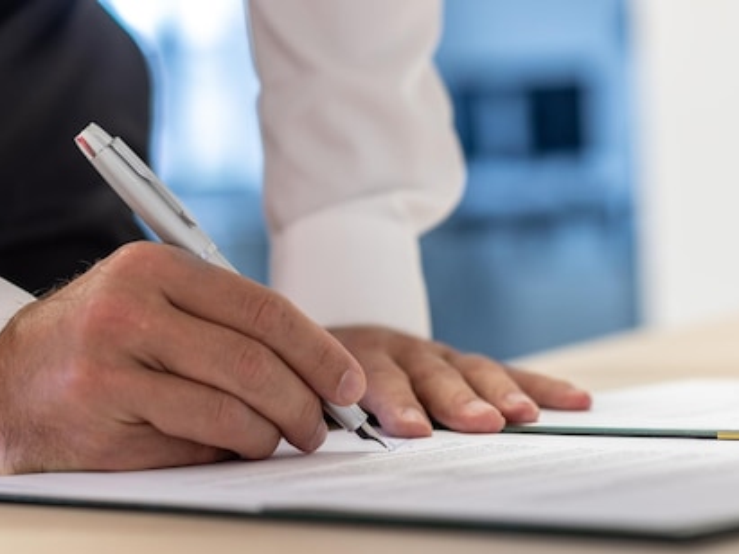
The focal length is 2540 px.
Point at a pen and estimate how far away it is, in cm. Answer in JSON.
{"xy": [177, 227], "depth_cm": 79.3}
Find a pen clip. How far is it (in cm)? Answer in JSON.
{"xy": [151, 180], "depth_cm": 78.0}
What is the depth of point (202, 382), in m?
0.776
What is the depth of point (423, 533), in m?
0.665
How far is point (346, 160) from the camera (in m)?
1.177
